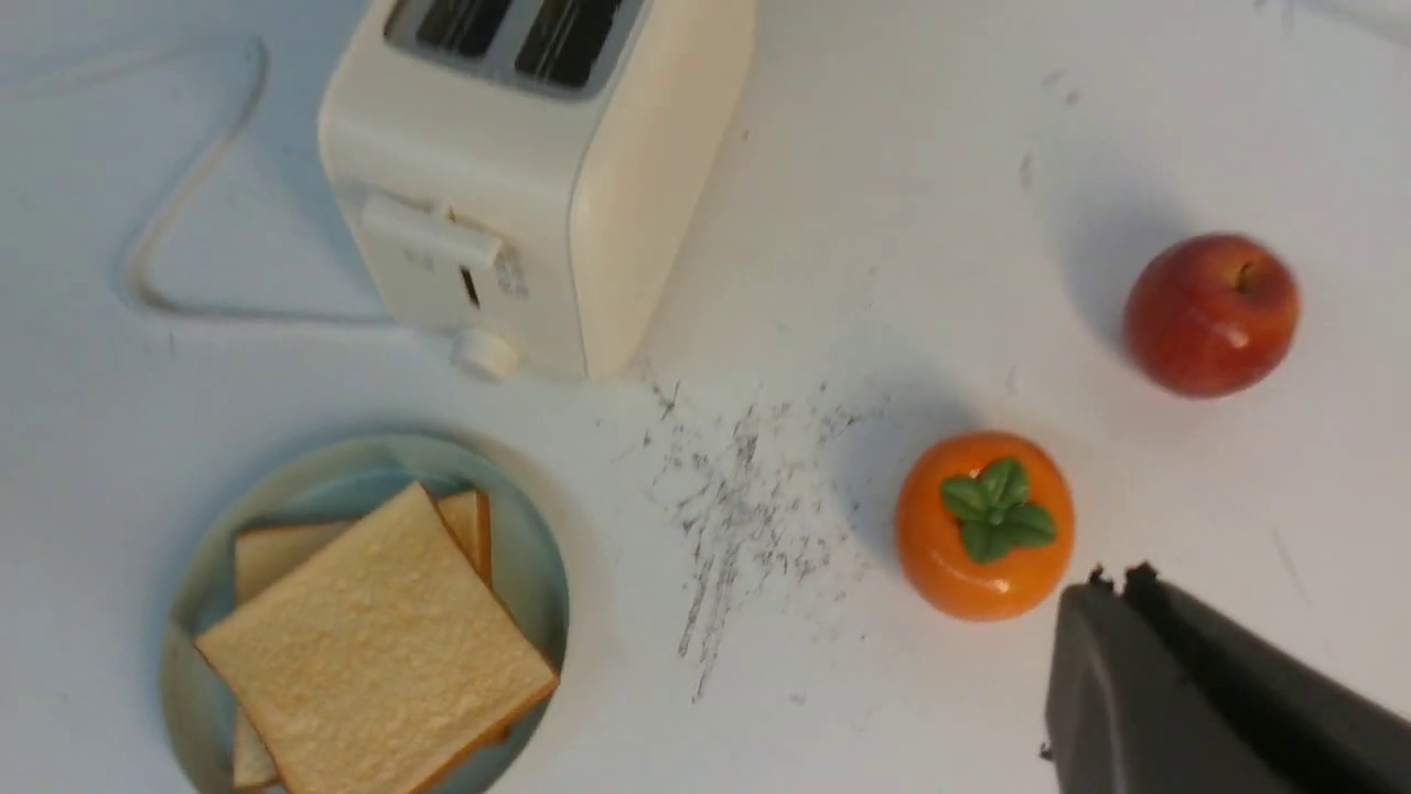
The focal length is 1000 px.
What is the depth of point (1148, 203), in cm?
58.8
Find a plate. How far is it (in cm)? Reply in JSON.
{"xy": [340, 481], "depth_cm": 52.2}
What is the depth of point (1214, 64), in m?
0.628
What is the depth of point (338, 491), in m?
0.521
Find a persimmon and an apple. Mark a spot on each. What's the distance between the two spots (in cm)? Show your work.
Persimmon: pixel (987, 500), depth ≈ 45.8 cm
Apple: pixel (1213, 301), depth ≈ 47.9 cm
Offset in the image plane ≈ 14.6 cm
Depth offset = 47.9 - 45.8 = 2.1 cm
Distance = √(offset in the image plane² + depth offset²) = √(14.6² + 2.1²) = 14.8 cm
